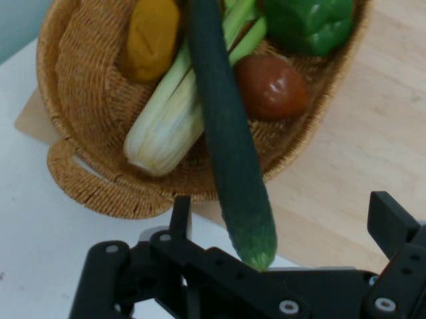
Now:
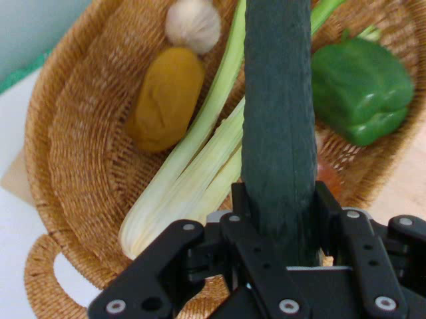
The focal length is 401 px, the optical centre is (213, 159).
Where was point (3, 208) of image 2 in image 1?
[20, 148]
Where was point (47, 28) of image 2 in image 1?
[45, 1]
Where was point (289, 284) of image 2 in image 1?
on the gripper
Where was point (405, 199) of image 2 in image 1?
[365, 111]
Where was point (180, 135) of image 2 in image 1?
[167, 63]
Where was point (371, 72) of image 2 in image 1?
out of view
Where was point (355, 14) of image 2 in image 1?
out of view
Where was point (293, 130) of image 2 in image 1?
out of view
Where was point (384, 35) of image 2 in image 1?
out of view
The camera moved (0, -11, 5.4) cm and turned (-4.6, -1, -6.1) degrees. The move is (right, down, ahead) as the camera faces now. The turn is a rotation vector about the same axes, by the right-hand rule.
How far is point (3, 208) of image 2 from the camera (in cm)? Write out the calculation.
In image 1: (20, 148)
Lens distortion: small
Corrected for the turn = (20, 148) rotated by (4.6, 1, 6.1) degrees = (31, 96)
Shift in y = 96 - 208 = -112 px
Pixels from centre = 96 - 159 = -63 px
Depth = (focal length * move down - pixels from centre * move ahead) / shift = (401 * (-11) - (-63) * 5.4) / (-112) = (-4411 - (-340.2)) / (-112) = -4070.8 / (-112) = 36.3 cm
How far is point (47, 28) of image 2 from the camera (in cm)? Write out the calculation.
In image 1: (45, 1)
Lens distortion: small
Corrected for the turn = (45, 1) rotated by (4.6, 1, 6.1) degrees = (67, -54)
Shift in y = -54 - 28 = -82 px
Pixels from centre = -54 - 159 = -213 px
Depth = (focal length * move down - pixels from centre * move ahead) / shift = (401 * (-11) - (-213) * 5.4) / (-82) = (-4411 - (-1150.2)) / (-82) = -3260.8 / (-82) = 39.8 cm
